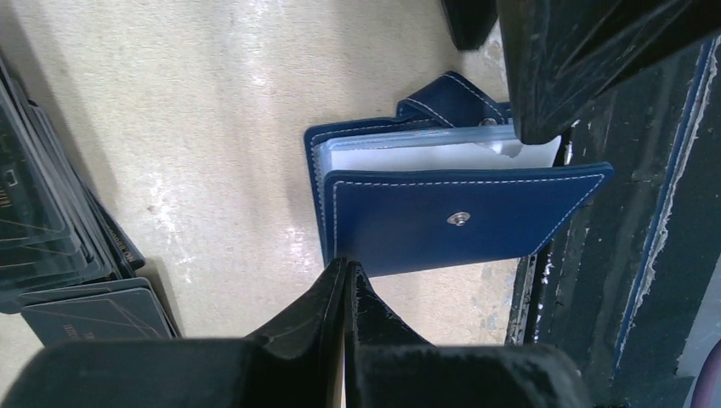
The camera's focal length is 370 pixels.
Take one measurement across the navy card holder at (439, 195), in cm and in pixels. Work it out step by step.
True size ≈ 8.5 cm
Edge pixels: (445, 73), (475, 261)
Size in the image = √((475 − 445)² + (261 − 73)²) = 190 px
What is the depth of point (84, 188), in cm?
15.4
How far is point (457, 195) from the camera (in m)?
0.129
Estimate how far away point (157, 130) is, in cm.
15.2
